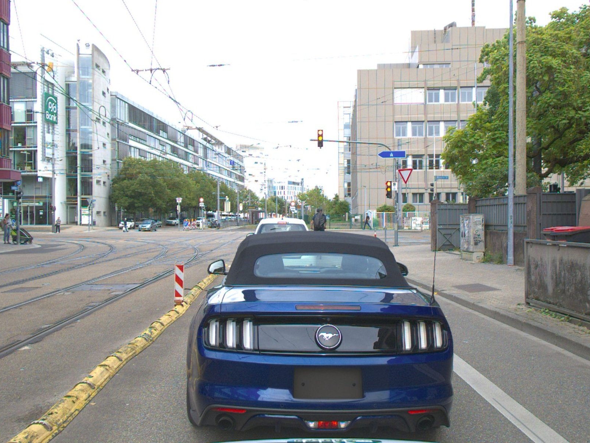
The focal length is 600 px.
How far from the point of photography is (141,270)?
57.3 feet

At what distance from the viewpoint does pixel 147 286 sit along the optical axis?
43.4 feet

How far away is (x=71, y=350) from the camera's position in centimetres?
689

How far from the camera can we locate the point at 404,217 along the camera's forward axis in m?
68.9

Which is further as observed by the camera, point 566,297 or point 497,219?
point 497,219

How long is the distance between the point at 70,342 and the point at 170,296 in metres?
4.22

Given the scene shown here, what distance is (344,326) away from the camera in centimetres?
356

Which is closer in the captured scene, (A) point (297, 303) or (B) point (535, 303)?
(A) point (297, 303)

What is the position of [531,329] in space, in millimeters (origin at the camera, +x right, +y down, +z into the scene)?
(3315, 1438, 8325)

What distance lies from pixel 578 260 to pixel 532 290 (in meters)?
1.48

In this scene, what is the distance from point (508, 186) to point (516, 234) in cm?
295

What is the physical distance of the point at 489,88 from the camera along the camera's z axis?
35.1m

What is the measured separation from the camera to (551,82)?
82.6 ft

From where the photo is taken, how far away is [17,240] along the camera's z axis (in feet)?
115

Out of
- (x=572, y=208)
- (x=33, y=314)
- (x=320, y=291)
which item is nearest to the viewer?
(x=320, y=291)

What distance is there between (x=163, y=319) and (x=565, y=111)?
21.1 m

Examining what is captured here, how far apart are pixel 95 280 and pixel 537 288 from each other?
410 inches

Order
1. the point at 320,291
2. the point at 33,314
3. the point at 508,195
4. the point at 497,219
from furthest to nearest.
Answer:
the point at 508,195
the point at 497,219
the point at 33,314
the point at 320,291

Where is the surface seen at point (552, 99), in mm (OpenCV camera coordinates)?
(10471, -4746, 24088)

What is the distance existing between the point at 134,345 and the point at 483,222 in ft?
44.5

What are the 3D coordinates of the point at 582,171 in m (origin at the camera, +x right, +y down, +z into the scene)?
(7.81, -1.30, 16.06)

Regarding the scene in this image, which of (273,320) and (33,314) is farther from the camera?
(33,314)

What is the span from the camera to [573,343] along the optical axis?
722cm
